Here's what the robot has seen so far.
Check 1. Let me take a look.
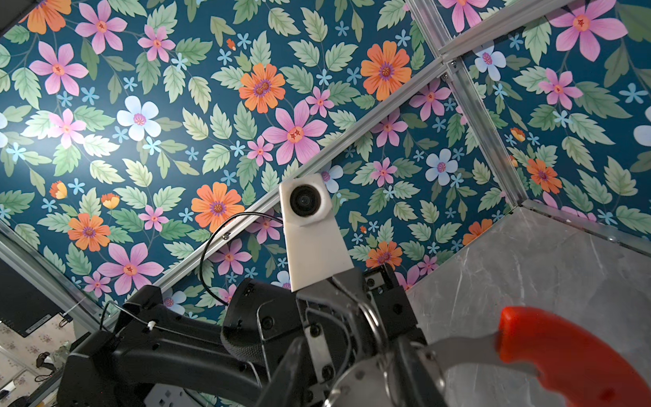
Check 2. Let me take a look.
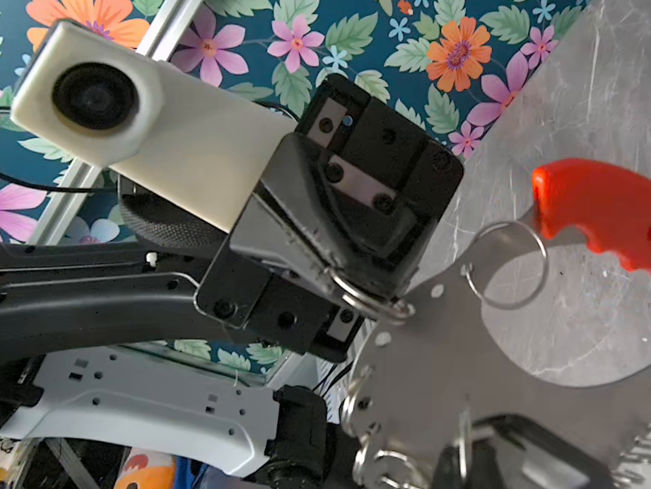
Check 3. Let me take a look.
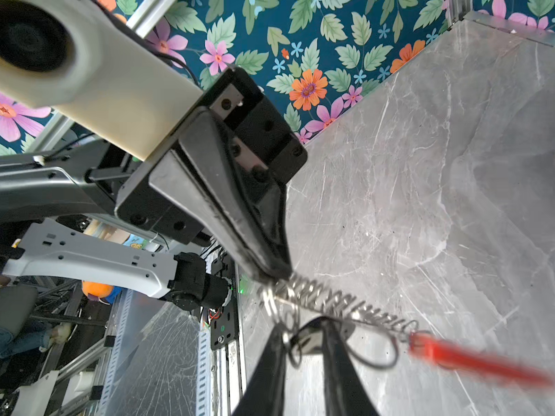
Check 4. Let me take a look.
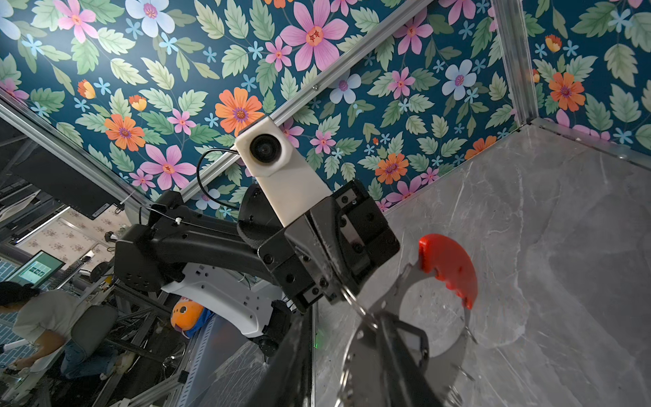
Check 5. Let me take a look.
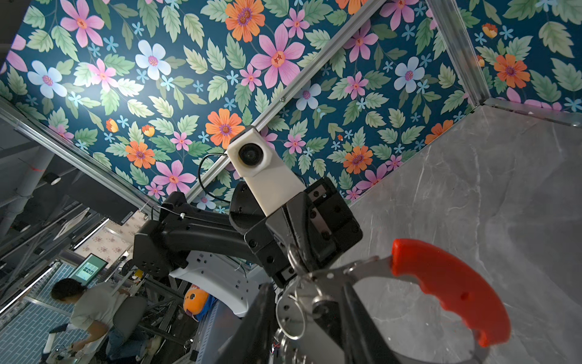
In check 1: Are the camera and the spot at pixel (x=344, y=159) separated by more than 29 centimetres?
yes
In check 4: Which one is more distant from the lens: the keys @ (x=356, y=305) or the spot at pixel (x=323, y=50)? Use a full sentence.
Seen from the camera, of the keys @ (x=356, y=305) and the spot at pixel (x=323, y=50) the further one is the spot at pixel (x=323, y=50).
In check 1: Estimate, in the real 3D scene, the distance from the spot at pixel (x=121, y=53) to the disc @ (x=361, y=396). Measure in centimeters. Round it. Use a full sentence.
Going straight from the spot at pixel (x=121, y=53) to the disc @ (x=361, y=396) covers 75 centimetres.
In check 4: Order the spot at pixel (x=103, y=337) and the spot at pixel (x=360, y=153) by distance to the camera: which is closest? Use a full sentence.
Of the two, the spot at pixel (x=103, y=337) and the spot at pixel (x=360, y=153), the one nearest the camera is the spot at pixel (x=360, y=153).
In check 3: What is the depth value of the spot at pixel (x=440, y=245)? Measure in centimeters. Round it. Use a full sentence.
The distance between the lens and the spot at pixel (x=440, y=245) is 32 centimetres.
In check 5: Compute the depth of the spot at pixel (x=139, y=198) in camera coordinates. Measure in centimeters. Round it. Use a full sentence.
From where the picture was taken, the spot at pixel (x=139, y=198) is about 71 centimetres away.
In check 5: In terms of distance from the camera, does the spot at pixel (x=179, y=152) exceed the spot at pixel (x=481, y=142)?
yes
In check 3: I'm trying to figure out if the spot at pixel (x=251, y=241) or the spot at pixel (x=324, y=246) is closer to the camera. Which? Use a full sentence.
Checking the spot at pixel (x=251, y=241) against the spot at pixel (x=324, y=246), the one with less depth is the spot at pixel (x=251, y=241).
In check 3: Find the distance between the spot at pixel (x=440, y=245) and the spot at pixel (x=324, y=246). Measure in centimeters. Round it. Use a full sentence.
A straight line from the spot at pixel (x=440, y=245) to the spot at pixel (x=324, y=246) would be 19 centimetres long.
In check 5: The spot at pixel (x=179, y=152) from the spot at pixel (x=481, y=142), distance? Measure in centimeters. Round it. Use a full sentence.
The 3D distance between the spot at pixel (x=179, y=152) and the spot at pixel (x=481, y=142) comes to 86 centimetres.
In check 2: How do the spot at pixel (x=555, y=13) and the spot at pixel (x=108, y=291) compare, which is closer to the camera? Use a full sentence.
Of the spot at pixel (x=555, y=13) and the spot at pixel (x=108, y=291), the shallower in depth is the spot at pixel (x=108, y=291).
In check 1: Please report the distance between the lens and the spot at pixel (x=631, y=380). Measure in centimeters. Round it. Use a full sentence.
The camera is separated from the spot at pixel (x=631, y=380) by 10 centimetres.
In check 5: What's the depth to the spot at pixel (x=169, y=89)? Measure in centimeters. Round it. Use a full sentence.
Seen from the camera, the spot at pixel (x=169, y=89) lies at a depth of 58 centimetres.
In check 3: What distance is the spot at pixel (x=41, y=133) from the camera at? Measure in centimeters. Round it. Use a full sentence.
The distance between the lens and the spot at pixel (x=41, y=133) is 55 centimetres.
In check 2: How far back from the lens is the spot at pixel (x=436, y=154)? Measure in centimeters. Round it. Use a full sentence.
The distance from the camera to the spot at pixel (x=436, y=154) comes out to 19 centimetres.
